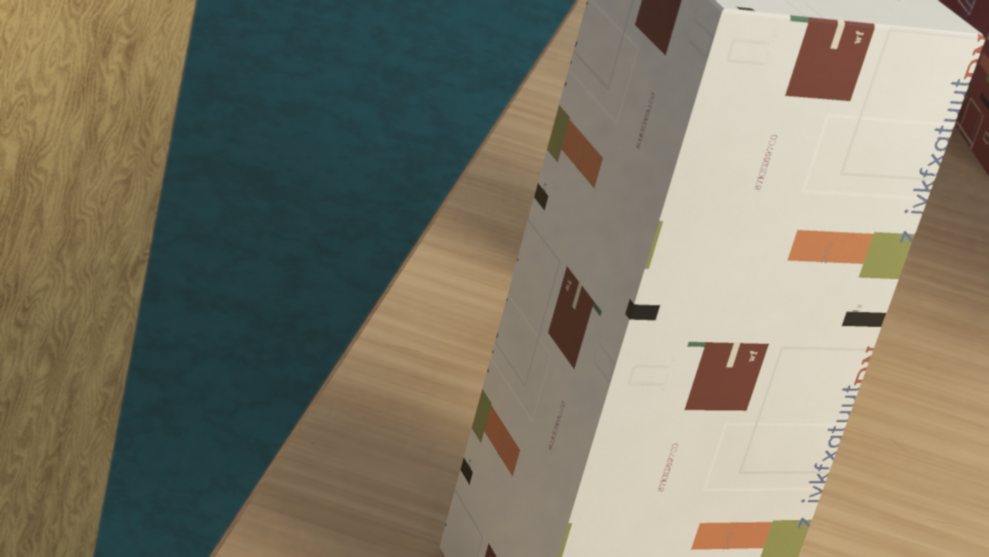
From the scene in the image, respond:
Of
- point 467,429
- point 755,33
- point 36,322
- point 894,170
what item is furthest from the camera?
point 36,322

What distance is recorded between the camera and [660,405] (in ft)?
1.79

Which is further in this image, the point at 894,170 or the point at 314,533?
the point at 314,533

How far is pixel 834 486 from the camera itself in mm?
722

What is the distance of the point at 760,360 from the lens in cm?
55.1

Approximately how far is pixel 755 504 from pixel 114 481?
1.59 metres

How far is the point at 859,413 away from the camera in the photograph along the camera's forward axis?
0.77 metres

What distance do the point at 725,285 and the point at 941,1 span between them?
631 millimetres

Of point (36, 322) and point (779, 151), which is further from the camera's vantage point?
point (36, 322)

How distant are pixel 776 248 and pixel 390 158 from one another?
242.9 centimetres

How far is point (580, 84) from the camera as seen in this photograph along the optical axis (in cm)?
55.8

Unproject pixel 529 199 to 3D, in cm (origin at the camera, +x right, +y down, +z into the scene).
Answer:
(1.4, -3.2, 87.2)

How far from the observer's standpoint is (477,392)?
0.72 metres

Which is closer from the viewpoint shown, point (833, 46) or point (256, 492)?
point (833, 46)

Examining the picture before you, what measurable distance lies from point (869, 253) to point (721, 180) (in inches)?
2.07

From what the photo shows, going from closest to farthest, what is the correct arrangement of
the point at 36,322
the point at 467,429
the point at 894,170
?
the point at 894,170, the point at 467,429, the point at 36,322

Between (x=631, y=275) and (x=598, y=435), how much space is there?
0.04 meters

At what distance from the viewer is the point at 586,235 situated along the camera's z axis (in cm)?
55.2

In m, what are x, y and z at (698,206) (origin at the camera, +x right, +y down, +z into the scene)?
(0.049, -0.018, 0.519)

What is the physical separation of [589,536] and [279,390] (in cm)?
178.7

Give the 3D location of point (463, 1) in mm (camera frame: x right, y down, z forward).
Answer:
(-52, -464, 3595)

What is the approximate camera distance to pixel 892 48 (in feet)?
1.69

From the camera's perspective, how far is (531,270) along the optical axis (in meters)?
0.58
